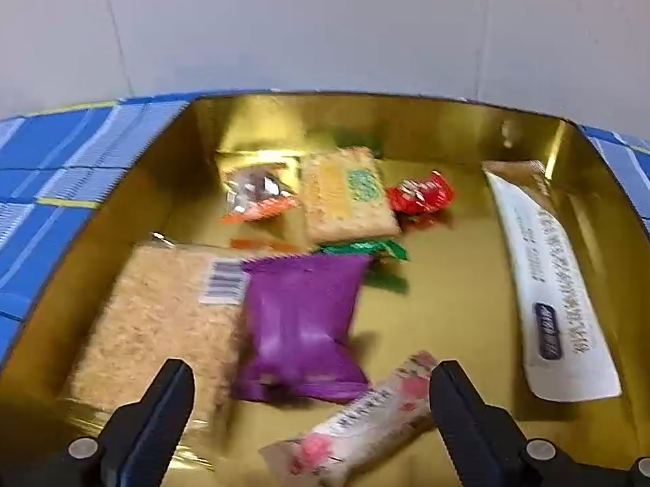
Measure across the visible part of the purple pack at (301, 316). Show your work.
Real size ≈ 5.9 cm
Opposite edges: (301, 395), (302, 255)
Size in the image = √((302 − 301)² + (395 − 255)²) = 140 px
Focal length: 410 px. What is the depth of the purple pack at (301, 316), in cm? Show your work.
Depth = focal length × real size / size in the image = 410 × 5.9 / 140 = 17.3 cm
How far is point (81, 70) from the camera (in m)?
0.41
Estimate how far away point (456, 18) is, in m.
0.32
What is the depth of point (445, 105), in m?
0.25
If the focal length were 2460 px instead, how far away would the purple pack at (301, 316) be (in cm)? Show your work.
Depth = focal length × real size / size in the image = 2460 × 5.9 / 140 = 103.7 cm
